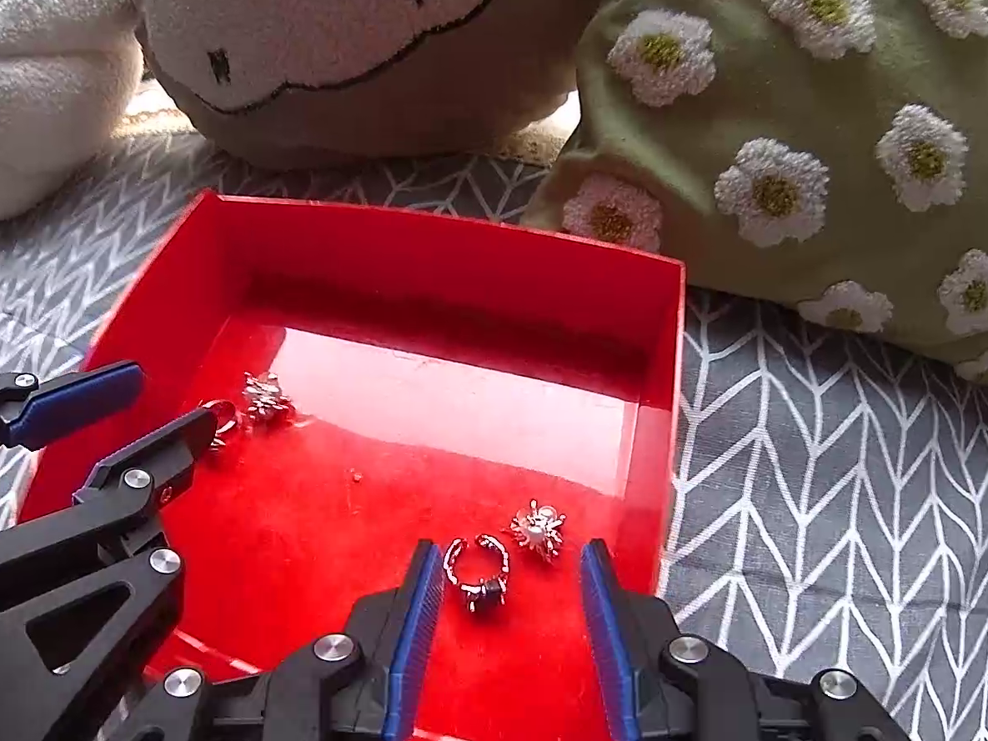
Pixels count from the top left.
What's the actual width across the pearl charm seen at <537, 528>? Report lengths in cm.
1.9 cm
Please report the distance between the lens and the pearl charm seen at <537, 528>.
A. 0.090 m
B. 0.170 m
B.
